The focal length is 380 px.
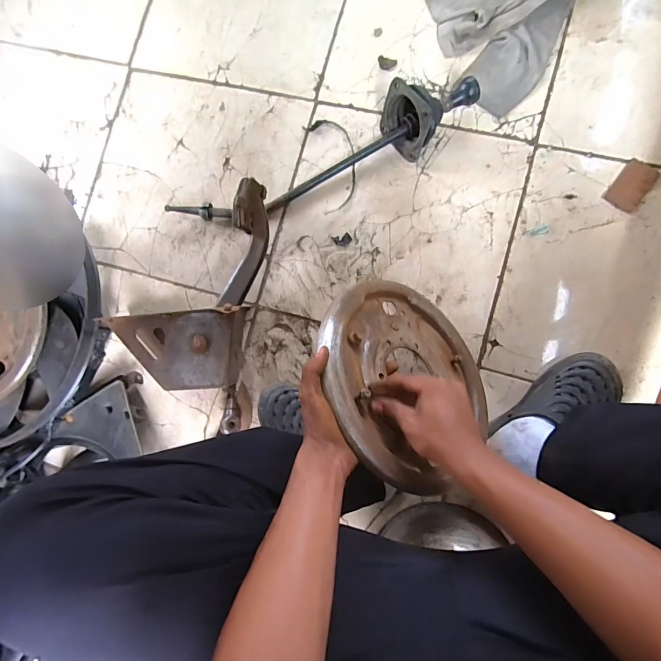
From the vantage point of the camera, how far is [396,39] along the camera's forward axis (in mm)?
680

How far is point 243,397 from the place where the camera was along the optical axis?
0.687 m

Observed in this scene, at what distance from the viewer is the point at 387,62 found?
684 mm

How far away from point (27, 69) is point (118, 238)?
377 mm

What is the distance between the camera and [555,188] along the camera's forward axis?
0.639 metres

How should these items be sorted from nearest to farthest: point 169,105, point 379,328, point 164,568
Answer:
point 164,568, point 379,328, point 169,105

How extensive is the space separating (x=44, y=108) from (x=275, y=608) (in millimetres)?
942

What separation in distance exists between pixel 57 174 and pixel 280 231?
45.8 centimetres

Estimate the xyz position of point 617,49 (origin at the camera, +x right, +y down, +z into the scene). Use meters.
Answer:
(0.471, -0.461, 0.631)

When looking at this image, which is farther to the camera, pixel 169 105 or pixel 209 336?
pixel 169 105

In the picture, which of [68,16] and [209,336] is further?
[68,16]

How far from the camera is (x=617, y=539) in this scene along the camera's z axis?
29.8 centimetres

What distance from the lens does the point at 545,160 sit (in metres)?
0.650

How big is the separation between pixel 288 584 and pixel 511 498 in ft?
0.689

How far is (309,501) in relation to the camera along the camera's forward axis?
0.384 m

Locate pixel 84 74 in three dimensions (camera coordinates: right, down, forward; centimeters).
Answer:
(-47.1, -49.1, 73.8)

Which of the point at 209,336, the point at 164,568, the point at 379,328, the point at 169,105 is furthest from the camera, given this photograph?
the point at 169,105

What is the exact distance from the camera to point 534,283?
64.0cm

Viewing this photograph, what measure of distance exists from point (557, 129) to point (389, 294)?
412 millimetres

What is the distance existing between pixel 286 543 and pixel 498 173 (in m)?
0.642

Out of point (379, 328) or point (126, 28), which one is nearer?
point (379, 328)

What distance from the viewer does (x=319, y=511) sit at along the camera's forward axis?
378 mm

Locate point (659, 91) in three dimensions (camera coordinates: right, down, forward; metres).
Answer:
(0.531, -0.386, 0.621)
